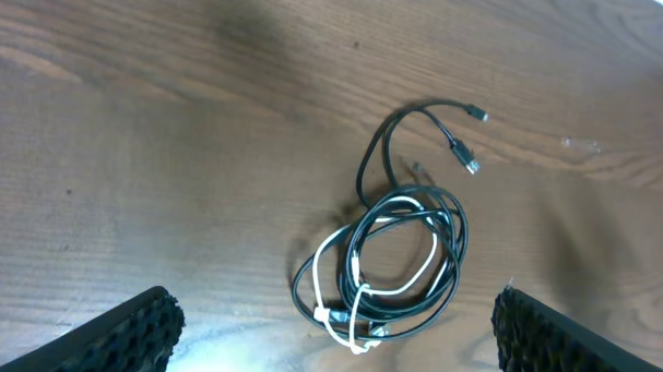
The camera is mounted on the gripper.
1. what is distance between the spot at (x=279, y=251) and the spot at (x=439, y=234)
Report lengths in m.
0.150 m.
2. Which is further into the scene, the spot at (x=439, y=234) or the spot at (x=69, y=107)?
The spot at (x=439, y=234).
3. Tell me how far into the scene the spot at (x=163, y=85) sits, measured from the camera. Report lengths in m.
0.296 m.
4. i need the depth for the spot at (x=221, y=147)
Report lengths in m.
0.307 m.
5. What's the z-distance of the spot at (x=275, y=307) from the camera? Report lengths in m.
0.308 m.
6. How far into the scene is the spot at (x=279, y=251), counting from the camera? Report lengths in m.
0.315 m.
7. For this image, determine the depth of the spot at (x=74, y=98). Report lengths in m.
0.271 m.
